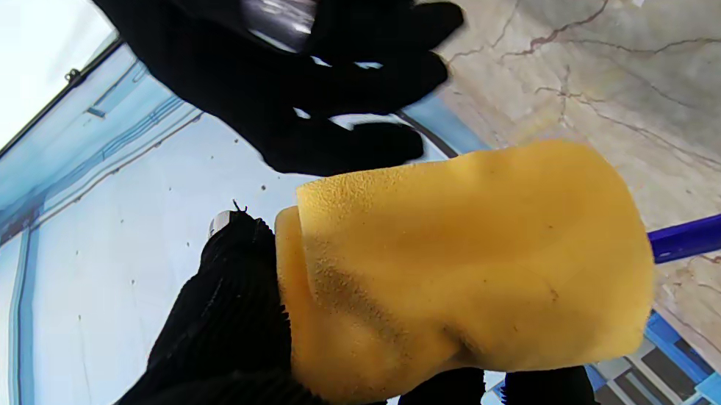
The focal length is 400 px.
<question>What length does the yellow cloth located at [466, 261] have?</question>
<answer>2.7 inches</answer>
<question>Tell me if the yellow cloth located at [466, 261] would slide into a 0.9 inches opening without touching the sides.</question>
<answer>no</answer>
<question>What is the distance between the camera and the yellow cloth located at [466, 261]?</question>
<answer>3.0 inches</answer>
